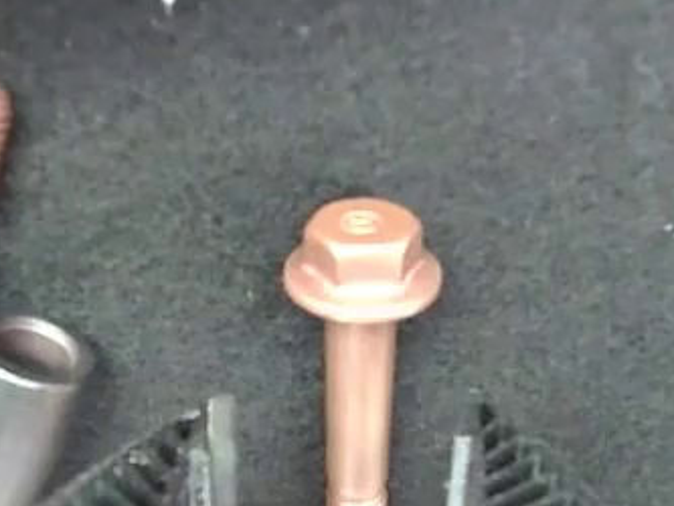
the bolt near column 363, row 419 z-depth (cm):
12.4
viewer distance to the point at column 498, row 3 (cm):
11.1
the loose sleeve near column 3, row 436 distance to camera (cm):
11.7
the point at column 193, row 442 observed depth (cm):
12.1
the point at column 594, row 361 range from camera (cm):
13.3
